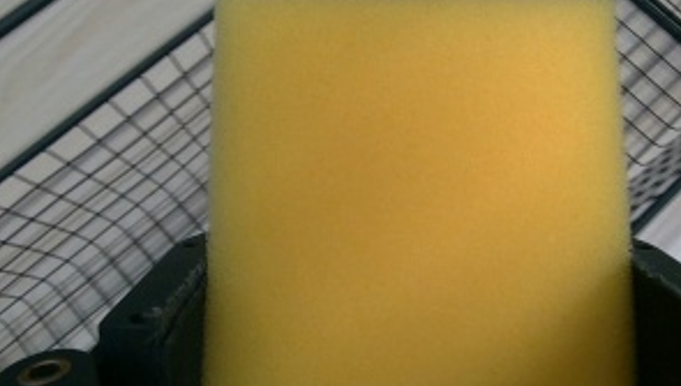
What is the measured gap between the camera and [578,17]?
80mm

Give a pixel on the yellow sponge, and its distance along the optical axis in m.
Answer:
[418, 250], 0.075 m

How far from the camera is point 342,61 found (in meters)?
0.079

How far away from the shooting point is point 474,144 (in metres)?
0.077

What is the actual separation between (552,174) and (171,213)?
197 mm

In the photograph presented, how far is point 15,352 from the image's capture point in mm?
224

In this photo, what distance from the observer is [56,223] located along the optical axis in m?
0.240

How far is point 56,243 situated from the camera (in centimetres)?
23.7

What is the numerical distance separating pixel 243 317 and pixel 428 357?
1.12 inches

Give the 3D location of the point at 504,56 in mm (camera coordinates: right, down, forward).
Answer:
(26, -21, 79)

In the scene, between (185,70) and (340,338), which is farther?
(185,70)

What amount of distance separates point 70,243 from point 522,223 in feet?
0.731

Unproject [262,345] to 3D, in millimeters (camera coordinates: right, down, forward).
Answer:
(-12, 23, 75)

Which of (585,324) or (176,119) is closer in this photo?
(585,324)

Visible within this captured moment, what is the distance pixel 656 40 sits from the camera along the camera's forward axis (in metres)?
0.249

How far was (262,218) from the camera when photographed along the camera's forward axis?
77 millimetres

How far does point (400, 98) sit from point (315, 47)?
0.051 ft
